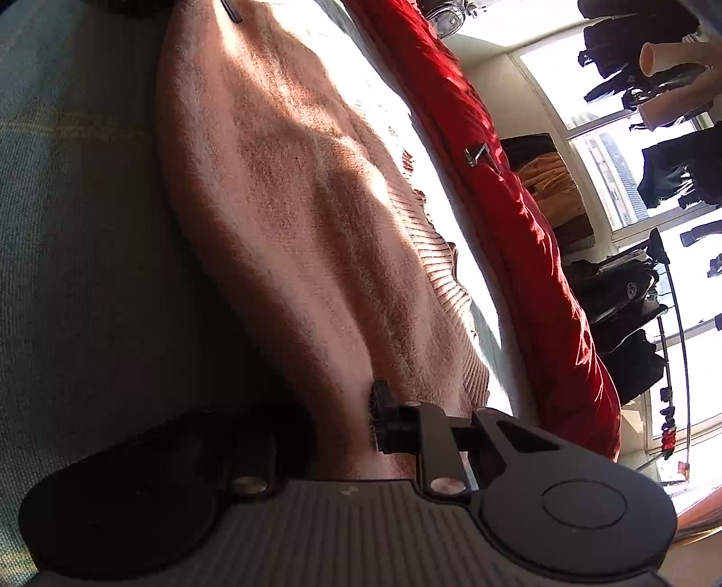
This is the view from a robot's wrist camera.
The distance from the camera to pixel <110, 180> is 4.2 in.
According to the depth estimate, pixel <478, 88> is 76.6 in from the camera.
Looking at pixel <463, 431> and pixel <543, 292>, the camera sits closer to pixel <463, 431>.
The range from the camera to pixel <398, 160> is 12.6 in.
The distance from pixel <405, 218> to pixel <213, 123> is 6.5 in.
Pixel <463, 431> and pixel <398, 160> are 11.9 in apart.
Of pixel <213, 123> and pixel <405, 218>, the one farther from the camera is pixel <405, 218>.
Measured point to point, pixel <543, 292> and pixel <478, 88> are 86.2 in apart.
